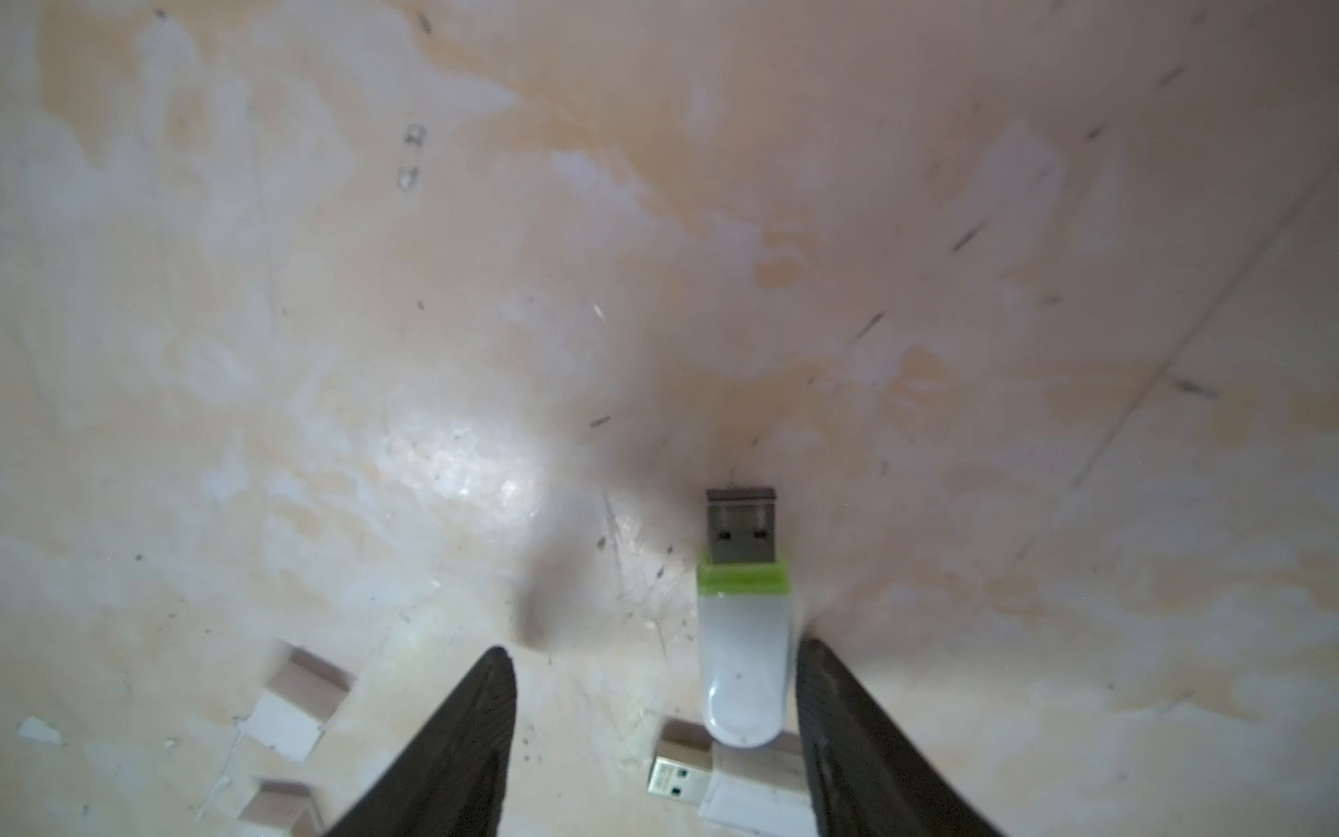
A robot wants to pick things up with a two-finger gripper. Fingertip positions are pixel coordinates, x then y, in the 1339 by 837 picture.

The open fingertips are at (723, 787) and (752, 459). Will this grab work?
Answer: No

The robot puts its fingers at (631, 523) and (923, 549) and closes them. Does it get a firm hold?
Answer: No

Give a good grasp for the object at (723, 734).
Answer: [[642, 646], [843, 652]]

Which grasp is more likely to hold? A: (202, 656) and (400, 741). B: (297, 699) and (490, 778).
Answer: A

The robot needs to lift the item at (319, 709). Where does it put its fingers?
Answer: [[224, 668], [374, 743]]

